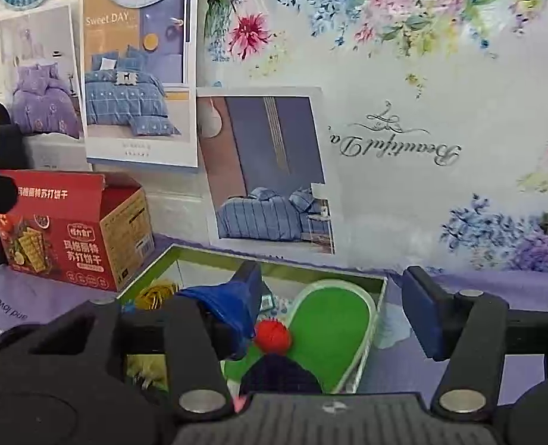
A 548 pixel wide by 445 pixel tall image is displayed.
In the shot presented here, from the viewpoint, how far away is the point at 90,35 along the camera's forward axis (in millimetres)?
569

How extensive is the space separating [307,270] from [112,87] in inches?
14.68

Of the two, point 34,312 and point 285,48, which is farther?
point 34,312

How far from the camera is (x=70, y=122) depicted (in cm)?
64.6

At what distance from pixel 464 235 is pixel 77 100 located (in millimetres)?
591

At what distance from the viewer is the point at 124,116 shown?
1.950 ft

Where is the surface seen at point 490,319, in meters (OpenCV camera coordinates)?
(0.042, 0.020, 0.079)

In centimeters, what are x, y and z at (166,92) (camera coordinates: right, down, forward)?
(-14.5, -16.7, 55.8)

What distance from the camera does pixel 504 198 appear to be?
1.588 feet

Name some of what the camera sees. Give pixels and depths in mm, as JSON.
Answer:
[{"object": "red biscuit carton", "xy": [74, 228], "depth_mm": 565}]

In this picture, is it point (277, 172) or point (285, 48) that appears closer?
point (285, 48)

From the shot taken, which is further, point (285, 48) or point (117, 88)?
point (117, 88)

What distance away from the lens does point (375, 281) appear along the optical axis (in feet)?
1.554

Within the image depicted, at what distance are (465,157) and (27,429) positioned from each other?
1.672 feet

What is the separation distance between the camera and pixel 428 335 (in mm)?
100

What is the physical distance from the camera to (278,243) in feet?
2.028

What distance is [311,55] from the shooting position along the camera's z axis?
19.12 inches

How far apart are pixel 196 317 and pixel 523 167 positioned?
1.608ft
